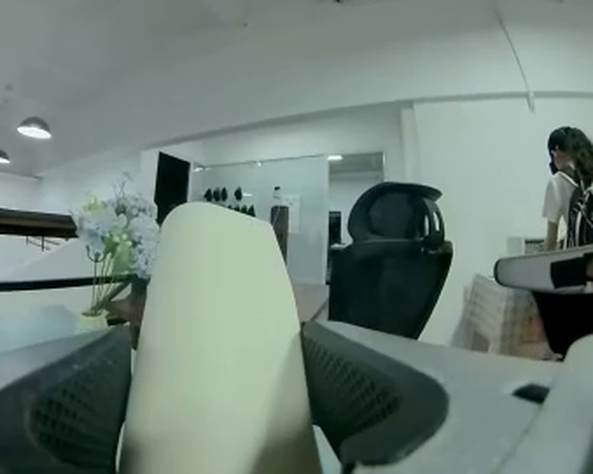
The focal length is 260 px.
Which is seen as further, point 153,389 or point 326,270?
point 326,270

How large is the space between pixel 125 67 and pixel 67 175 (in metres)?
2.505

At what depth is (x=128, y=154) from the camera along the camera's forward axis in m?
3.192

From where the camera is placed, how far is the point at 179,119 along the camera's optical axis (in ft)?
8.813

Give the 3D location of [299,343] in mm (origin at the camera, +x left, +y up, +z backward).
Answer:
(-2, -39, -97)

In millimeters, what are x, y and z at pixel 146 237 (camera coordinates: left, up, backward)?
(174, -4, -276)

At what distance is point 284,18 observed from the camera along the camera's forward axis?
2322 millimetres

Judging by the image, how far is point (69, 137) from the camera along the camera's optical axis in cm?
322.8

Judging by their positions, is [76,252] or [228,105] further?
[228,105]

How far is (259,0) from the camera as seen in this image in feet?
7.423

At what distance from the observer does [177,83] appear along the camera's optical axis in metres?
2.665

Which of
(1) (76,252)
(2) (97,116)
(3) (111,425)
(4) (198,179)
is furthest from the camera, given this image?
(4) (198,179)

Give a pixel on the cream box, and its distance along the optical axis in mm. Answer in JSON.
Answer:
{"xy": [219, 420], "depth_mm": 65}

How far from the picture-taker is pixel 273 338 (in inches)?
3.59

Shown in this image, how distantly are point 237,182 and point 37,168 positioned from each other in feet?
13.987

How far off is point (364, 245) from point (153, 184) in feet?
12.298

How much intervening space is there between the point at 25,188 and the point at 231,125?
507.5 cm

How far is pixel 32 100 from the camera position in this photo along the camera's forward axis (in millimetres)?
2474
